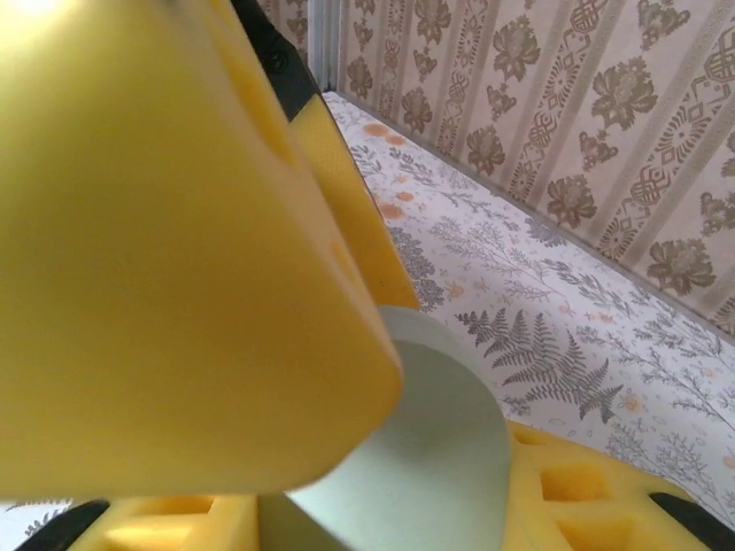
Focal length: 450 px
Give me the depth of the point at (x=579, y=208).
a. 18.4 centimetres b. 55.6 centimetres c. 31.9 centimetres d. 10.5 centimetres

b

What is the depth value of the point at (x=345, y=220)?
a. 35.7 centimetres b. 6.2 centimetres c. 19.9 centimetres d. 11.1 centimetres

d

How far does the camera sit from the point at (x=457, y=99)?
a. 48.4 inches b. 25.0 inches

b

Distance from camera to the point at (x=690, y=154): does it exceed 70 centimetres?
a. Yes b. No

b

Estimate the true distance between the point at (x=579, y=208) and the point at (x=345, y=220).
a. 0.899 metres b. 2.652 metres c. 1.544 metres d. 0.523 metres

d

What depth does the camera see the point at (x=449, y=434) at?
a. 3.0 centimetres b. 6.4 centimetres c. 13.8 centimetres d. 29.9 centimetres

b

